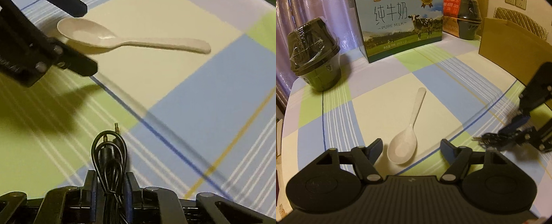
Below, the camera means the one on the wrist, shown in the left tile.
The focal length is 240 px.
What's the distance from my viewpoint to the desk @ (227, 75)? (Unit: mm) approximately 225 mm
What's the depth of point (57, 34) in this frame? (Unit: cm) approximately 24.3 cm
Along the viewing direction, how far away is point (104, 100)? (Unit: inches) approximately 8.0 in
